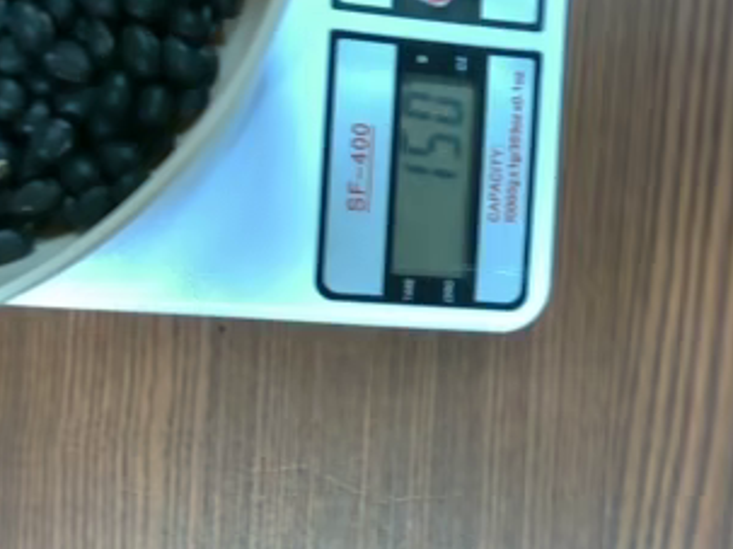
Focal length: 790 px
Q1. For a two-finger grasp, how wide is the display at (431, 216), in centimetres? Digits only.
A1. 1.9

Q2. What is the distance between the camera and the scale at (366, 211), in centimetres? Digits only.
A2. 19.9

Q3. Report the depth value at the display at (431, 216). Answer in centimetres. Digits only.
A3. 20.2

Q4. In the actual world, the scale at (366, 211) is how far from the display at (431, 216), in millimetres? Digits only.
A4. 17

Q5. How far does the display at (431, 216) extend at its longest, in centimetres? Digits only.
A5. 5.1

